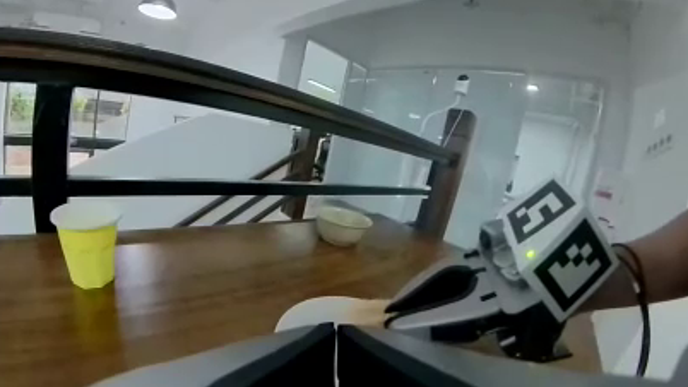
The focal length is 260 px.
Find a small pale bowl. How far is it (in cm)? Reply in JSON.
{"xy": [343, 223], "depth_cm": 50.8}
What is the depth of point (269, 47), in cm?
300.6
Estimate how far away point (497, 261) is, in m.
0.190
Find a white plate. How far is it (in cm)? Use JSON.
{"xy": [320, 314], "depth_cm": 26.3}
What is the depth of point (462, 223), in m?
3.167
